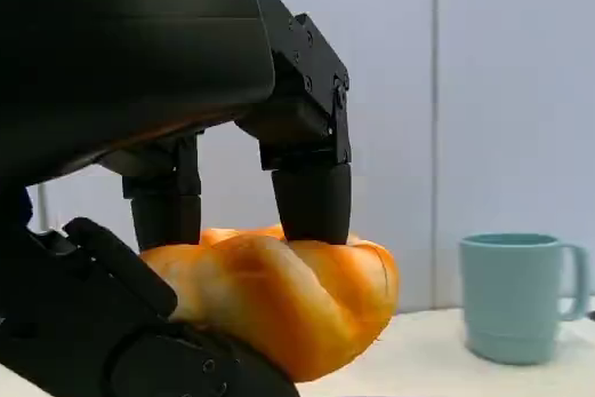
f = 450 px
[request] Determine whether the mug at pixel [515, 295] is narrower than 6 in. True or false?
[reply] True
